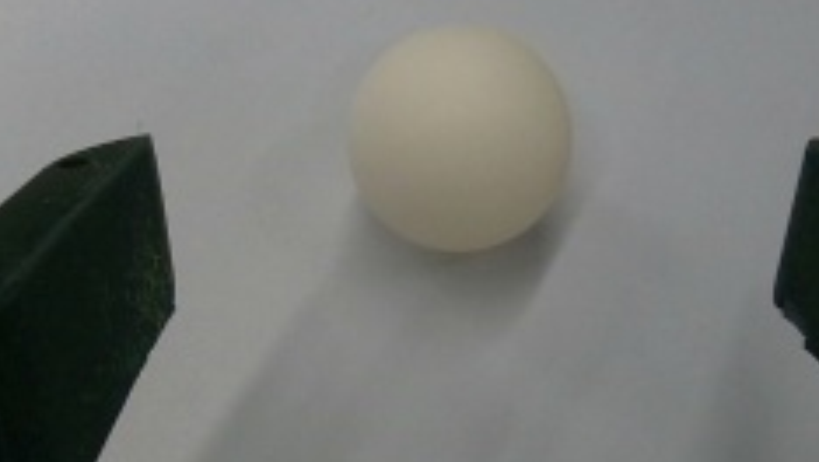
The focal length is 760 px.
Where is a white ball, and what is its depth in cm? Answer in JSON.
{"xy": [460, 127], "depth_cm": 11.8}
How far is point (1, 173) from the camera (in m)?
0.150
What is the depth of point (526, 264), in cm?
14.9
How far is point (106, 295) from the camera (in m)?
0.086
